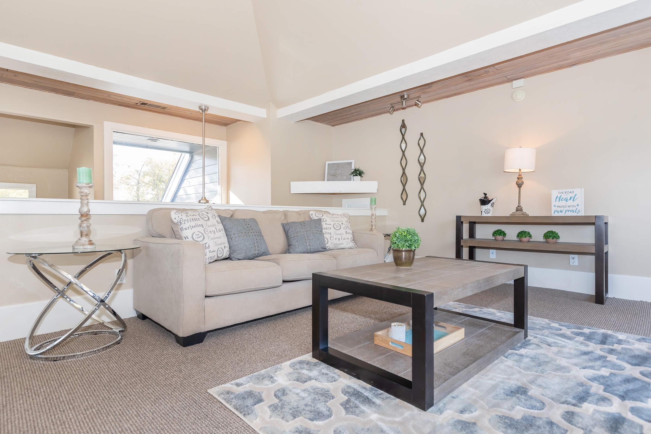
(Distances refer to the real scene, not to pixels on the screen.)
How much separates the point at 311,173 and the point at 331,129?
2.96ft

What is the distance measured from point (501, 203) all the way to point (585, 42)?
67.5 inches

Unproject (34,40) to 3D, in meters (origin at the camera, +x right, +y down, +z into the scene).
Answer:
(-2.44, -1.49, 2.96)

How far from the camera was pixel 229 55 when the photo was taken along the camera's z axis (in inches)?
151

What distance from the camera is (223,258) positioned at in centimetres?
262

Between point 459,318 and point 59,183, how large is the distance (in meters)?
6.35

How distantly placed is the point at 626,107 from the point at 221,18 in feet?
12.9

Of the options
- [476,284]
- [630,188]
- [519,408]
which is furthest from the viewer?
[630,188]

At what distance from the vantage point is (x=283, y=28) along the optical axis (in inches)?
141

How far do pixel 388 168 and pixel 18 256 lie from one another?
4.22m

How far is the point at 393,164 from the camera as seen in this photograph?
16.8 feet

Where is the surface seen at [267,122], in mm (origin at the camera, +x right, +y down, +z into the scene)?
(-810, -1319, 4898)

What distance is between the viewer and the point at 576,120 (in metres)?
3.55

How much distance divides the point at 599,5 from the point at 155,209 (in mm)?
3490

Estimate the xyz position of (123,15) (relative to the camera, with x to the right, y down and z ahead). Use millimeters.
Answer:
(-1747, -1747, 3045)

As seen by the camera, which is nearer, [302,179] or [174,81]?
[174,81]

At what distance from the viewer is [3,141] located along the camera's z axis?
4980 millimetres

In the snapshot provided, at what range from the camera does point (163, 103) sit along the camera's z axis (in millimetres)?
4320

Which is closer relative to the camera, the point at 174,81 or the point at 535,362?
the point at 535,362

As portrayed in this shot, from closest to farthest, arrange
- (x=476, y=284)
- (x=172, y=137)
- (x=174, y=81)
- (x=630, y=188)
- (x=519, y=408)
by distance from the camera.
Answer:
(x=519, y=408) → (x=476, y=284) → (x=630, y=188) → (x=174, y=81) → (x=172, y=137)

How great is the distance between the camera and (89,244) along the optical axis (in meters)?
2.24

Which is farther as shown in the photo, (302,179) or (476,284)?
(302,179)

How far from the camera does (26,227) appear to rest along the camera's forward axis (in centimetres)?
233
